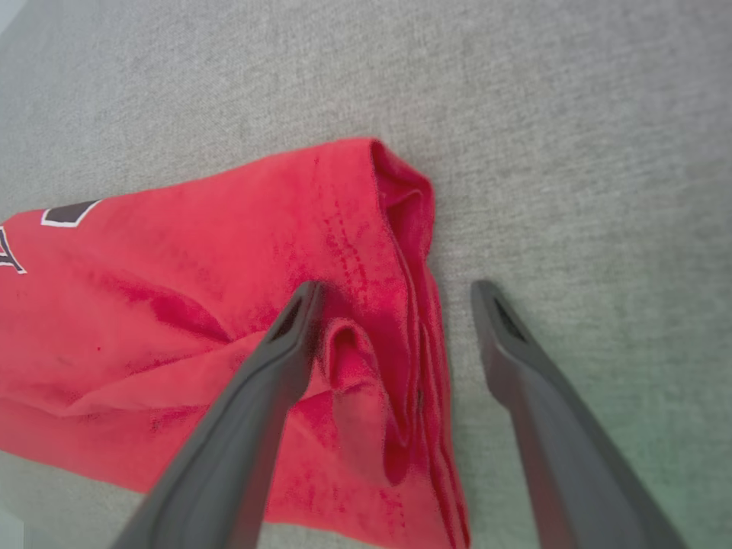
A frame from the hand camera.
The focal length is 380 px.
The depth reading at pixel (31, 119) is 250 millimeters.
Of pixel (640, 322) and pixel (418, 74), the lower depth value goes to pixel (640, 322).
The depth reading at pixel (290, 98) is 133 millimeters.
